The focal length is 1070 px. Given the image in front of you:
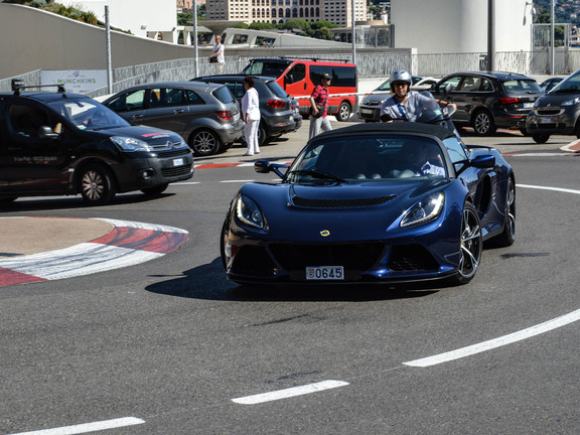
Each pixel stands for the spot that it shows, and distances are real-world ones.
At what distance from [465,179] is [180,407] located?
15.5ft

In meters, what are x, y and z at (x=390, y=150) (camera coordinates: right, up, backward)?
(0.87, 0.58, -9.29)

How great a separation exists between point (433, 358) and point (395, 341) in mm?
505

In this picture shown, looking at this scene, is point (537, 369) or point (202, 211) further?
point (202, 211)

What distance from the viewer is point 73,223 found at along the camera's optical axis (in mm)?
13182

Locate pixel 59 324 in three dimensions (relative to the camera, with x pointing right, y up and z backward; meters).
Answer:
(-1.63, -0.76, -7.60)

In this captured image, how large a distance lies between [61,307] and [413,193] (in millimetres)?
2844

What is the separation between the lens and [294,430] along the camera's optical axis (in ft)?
16.5

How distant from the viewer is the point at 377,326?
722 centimetres

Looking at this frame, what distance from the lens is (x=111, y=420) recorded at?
5252 mm

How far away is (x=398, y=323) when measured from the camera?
7.30m

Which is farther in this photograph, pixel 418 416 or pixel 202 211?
pixel 202 211

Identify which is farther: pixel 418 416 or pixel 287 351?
pixel 287 351

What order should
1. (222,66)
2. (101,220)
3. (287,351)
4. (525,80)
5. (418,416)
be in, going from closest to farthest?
1. (418,416)
2. (287,351)
3. (101,220)
4. (525,80)
5. (222,66)

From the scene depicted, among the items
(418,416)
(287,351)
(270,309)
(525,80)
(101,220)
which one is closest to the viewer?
(418,416)

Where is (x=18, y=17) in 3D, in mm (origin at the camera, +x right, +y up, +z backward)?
(-14463, 10653, -57346)

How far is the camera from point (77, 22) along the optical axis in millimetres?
56011

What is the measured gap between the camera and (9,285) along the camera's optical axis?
30.8 feet

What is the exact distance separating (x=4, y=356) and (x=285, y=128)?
64.9ft

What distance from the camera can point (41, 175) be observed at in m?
16.0

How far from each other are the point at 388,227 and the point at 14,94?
10.1 metres

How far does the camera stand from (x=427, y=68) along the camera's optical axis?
182 feet

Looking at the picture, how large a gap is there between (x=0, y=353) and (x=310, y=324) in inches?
80.6
